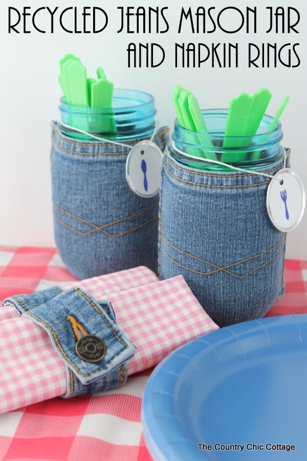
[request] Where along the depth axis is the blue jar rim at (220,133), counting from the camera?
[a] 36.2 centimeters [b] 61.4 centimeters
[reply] b
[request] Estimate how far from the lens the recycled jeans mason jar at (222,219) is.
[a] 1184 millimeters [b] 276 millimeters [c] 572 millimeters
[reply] c
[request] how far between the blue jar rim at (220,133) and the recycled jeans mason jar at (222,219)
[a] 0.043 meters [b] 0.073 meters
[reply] b
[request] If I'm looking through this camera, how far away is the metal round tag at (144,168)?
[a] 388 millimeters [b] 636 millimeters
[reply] b
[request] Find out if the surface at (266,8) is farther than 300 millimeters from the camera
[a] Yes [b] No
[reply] a
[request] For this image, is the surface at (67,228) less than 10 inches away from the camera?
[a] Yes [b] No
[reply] b
